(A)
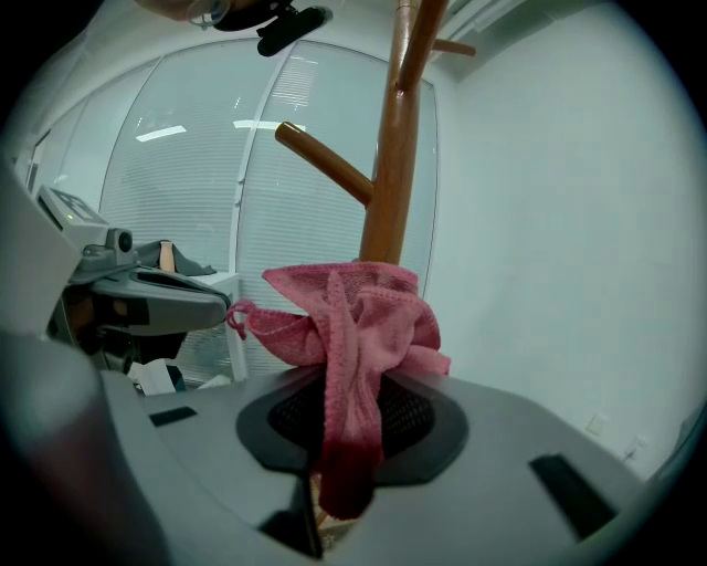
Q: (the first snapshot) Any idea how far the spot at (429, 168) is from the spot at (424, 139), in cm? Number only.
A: 18.5
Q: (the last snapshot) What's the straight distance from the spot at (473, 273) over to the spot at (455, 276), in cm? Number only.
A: 11.8
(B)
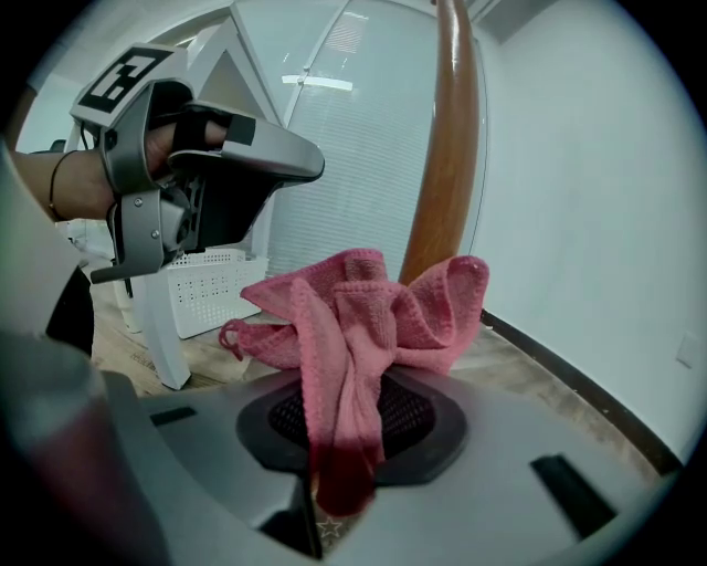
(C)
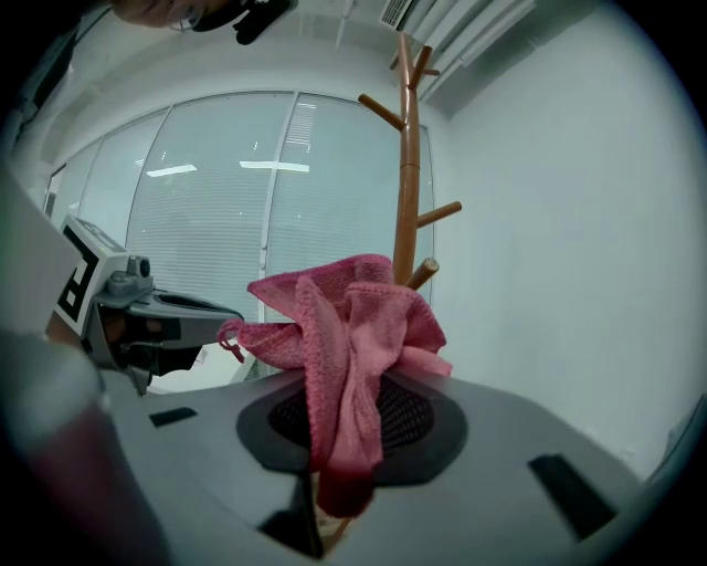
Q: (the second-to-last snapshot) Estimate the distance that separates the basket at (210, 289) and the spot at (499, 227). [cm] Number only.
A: 125.4
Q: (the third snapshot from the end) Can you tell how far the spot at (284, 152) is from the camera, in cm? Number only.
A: 57.6
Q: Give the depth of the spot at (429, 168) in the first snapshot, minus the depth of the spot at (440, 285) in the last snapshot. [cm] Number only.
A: -32.9
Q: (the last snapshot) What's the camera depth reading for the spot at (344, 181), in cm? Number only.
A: 82.4
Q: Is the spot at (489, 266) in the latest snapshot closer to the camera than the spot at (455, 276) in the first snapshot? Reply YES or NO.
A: YES
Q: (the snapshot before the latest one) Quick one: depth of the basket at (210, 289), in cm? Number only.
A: 34.1
